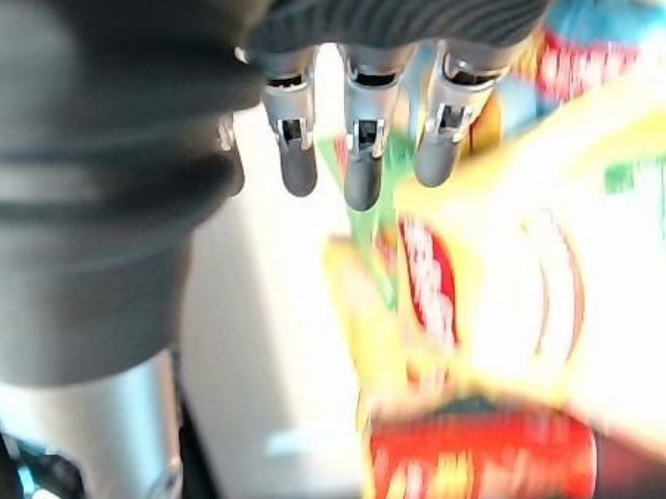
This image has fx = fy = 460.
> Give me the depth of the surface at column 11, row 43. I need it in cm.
3.9 cm
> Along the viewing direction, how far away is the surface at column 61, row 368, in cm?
5.7 cm
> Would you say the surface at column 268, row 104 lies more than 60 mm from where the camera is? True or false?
true
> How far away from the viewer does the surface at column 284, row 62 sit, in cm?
12.3 cm
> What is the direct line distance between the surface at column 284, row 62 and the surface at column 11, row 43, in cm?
9.0 cm
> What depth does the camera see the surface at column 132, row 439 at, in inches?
2.6 in
